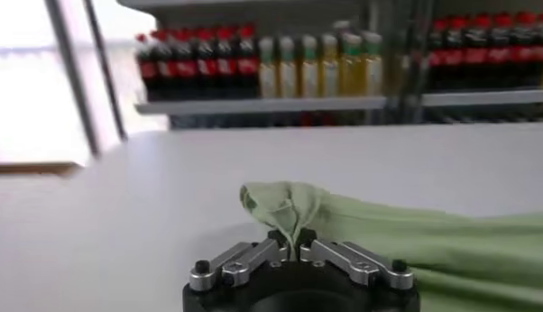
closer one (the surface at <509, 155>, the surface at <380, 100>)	the surface at <509, 155>
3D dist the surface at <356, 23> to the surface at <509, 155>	1047 millimetres
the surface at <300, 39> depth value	1061 millimetres
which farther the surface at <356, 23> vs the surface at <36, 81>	the surface at <36, 81>
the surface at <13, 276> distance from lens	249 millimetres
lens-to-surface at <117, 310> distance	213 millimetres
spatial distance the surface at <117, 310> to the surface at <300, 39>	1020 millimetres
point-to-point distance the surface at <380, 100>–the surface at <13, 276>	1015 millimetres
